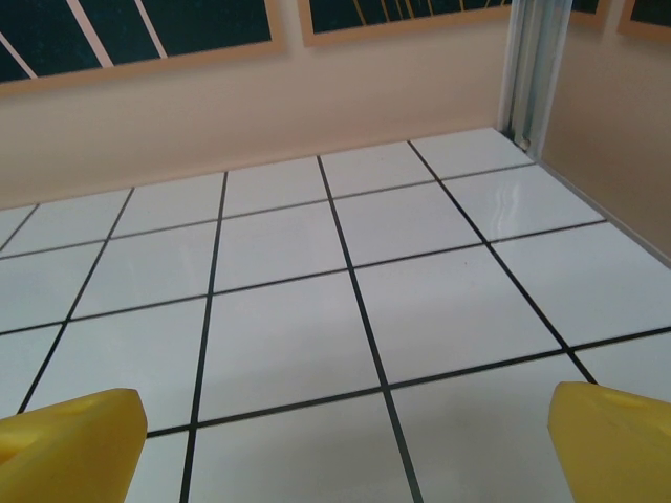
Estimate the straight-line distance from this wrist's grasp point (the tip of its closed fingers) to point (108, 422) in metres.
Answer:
0.048

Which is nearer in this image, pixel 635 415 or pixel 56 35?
pixel 635 415

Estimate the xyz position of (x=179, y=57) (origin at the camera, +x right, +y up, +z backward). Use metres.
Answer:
(-0.156, 0.200, -0.412)

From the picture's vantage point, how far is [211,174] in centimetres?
47.9

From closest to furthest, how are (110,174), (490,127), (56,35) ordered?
(56,35) < (110,174) < (490,127)

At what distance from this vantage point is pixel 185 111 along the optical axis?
0.440m

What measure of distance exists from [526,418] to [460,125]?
0.383 meters

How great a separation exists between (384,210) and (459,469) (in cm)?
21.6

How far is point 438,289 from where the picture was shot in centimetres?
26.8

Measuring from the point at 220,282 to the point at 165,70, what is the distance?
25.5 cm

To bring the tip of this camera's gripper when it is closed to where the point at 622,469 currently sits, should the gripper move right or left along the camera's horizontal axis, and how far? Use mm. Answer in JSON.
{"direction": "right", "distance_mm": 47}

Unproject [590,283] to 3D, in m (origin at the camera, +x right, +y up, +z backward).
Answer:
(0.160, -0.017, -0.257)

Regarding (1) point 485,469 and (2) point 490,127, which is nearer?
(1) point 485,469

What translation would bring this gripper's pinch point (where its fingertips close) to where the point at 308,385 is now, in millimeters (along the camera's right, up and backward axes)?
(-16, -35, -129)

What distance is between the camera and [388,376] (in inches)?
8.67

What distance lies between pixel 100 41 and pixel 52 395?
1.102 ft

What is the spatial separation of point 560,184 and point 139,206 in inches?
15.23

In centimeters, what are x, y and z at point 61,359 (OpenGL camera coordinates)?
(-17.1, -6.5, -25.6)

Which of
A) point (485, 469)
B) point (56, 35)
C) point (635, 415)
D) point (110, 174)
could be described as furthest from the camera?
point (110, 174)

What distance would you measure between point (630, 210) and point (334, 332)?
29.2 centimetres

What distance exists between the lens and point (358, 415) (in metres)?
0.204

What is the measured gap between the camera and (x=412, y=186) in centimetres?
37.7

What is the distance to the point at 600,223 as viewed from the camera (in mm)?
302

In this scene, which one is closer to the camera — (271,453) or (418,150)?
(271,453)

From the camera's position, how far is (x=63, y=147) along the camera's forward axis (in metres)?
0.442

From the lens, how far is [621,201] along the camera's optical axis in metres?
0.366

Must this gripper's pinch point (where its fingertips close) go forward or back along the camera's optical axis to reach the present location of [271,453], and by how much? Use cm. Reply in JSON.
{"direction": "forward", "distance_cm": 10.1}
